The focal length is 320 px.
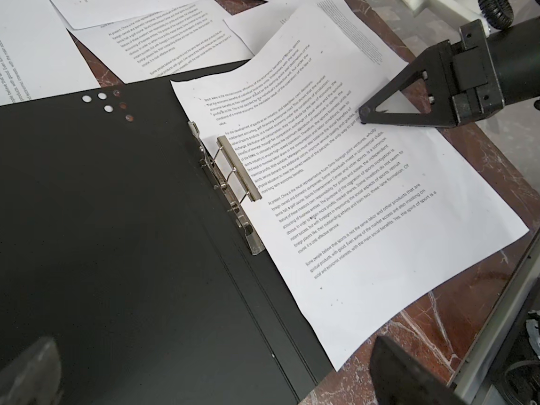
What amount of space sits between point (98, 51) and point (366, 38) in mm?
461

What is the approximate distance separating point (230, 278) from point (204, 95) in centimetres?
18.7

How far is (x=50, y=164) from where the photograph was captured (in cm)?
22.9

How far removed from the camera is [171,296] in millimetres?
240

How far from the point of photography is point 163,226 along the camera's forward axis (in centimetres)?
25.8

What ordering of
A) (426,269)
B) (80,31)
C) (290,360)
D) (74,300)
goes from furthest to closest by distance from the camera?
1. (426,269)
2. (80,31)
3. (290,360)
4. (74,300)

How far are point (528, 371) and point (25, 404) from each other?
17.86 inches

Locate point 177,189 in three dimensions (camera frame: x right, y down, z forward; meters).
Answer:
(-0.085, -0.011, 0.277)

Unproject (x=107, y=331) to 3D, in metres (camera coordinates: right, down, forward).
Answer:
(-0.112, 0.083, 0.209)

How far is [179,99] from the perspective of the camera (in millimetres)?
318

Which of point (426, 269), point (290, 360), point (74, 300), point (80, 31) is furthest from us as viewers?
point (426, 269)

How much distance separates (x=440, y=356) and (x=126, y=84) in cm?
39.6

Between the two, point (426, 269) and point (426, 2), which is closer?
point (426, 2)

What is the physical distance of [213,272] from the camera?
26.5 cm

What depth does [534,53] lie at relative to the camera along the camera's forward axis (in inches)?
10.36

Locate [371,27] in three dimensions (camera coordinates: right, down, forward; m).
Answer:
(0.184, -0.308, 0.613)

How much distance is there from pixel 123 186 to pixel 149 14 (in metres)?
0.23

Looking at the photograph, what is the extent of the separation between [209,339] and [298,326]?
0.264ft

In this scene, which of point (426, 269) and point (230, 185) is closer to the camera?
point (230, 185)

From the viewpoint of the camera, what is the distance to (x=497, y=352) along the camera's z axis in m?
0.39

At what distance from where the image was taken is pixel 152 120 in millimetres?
293

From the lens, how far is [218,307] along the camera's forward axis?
25.6 cm

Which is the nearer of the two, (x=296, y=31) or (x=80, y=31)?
(x=80, y=31)
